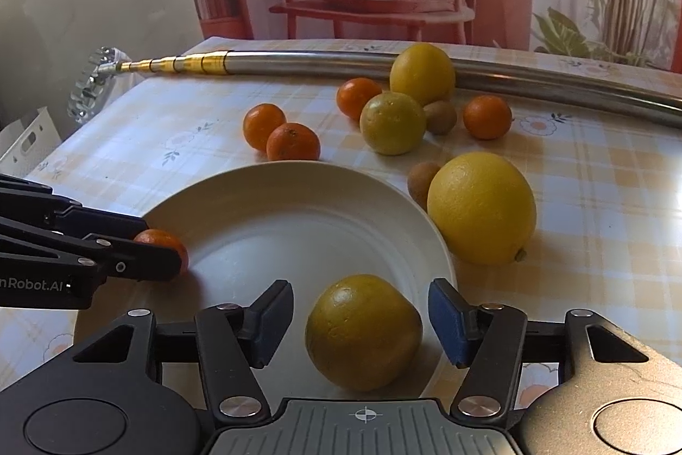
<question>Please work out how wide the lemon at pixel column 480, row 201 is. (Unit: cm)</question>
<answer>Around 4.9 centimetres, I'd say.</answer>
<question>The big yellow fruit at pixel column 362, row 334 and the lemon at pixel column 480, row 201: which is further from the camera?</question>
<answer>It would be the lemon.</answer>
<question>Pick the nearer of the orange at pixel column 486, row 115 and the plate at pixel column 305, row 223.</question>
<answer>The plate, I think.</answer>
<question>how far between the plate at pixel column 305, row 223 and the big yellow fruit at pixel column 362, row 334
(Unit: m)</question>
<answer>Roughly 0.123 metres.</answer>
